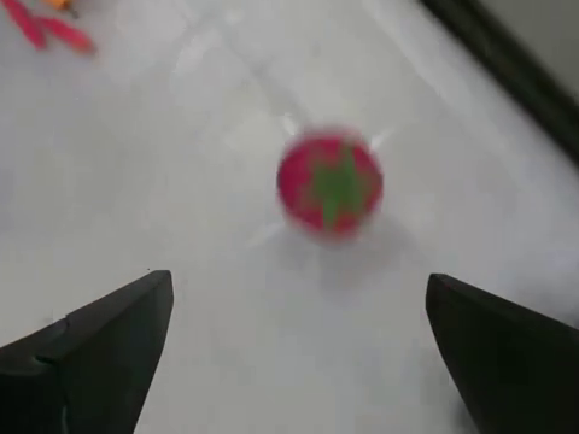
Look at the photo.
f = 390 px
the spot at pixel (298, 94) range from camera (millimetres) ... 290
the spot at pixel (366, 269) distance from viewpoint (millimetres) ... 281
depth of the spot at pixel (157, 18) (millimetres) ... 305
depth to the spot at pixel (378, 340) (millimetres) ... 279
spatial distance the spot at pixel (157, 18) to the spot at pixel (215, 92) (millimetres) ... 79
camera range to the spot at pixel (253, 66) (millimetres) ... 295
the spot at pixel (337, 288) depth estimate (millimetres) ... 283
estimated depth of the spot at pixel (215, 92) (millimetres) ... 298
